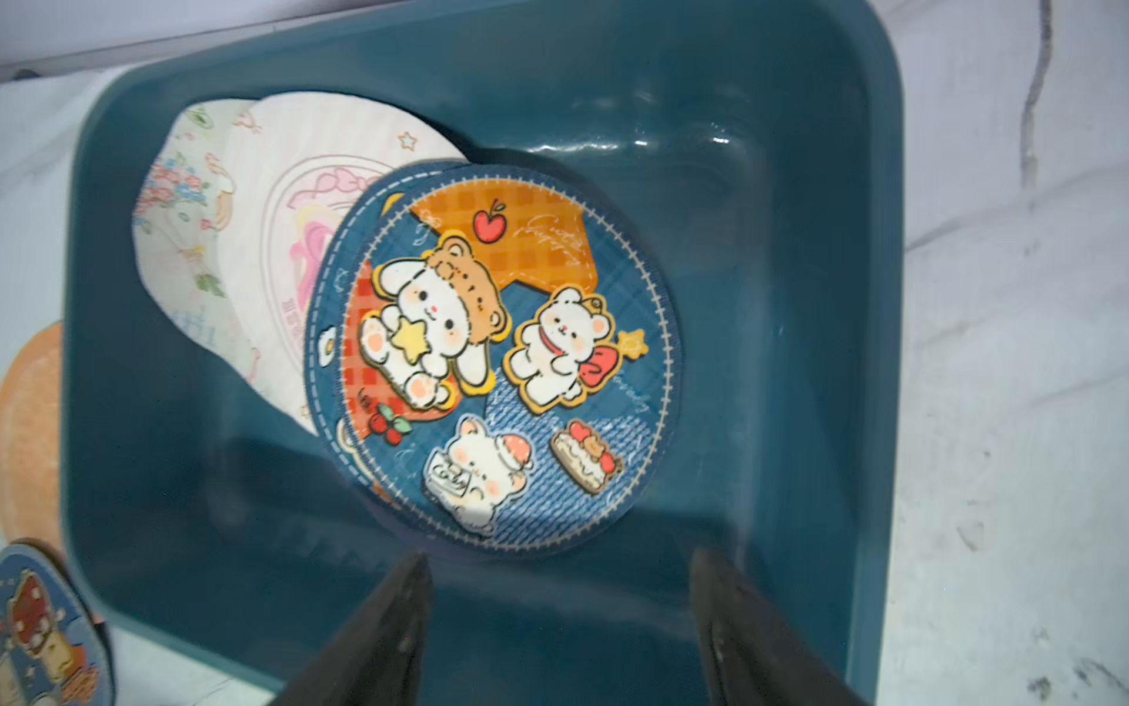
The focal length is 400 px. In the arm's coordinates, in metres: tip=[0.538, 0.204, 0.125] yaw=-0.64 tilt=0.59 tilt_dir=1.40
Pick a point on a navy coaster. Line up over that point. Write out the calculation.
Navy coaster: at (494, 360)
Going straight down, the gripper lands at: (618, 477)
Error right in the image ≈ -0.059 m
Error up in the image ≈ 0.051 m
Image right, in the arm's axes = (cos(yaw), sin(yaw)) = (cos(-0.64), sin(-0.64)) = (0.802, -0.597)
Image up, in the arm's axes = (-sin(yaw), cos(yaw)) = (0.597, 0.802)
Move = error right × image right + error up × image up = -0.059 × (0.802, -0.597) + 0.051 × (0.597, 0.802) = (-0.017, 0.076) m
Target = tip + move = (0.538, 0.204) + (-0.017, 0.076) = (0.521, 0.280) m
Length of the move = √((-0.017)² + 0.076²) = 0.078 m
Lined up to begin with (within 0.02 m)? 0.078 ≥ 0.02, so no
